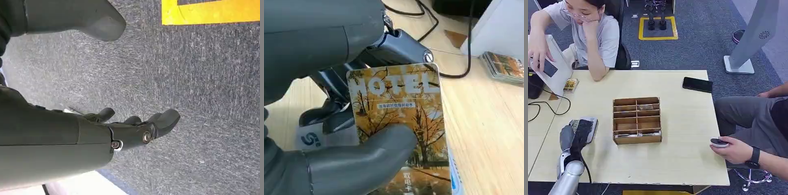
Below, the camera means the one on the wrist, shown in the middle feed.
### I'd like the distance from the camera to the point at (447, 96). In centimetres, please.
The point at (447, 96) sits about 25.1 cm away.

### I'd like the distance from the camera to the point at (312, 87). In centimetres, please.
The point at (312, 87) sits about 21.0 cm away.

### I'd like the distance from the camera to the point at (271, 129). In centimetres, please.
The point at (271, 129) sits about 17.2 cm away.

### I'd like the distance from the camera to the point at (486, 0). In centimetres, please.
The point at (486, 0) sits about 40.1 cm away.

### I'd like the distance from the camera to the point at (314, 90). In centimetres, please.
The point at (314, 90) sits about 20.8 cm away.

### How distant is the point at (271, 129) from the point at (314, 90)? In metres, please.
approx 0.052 m

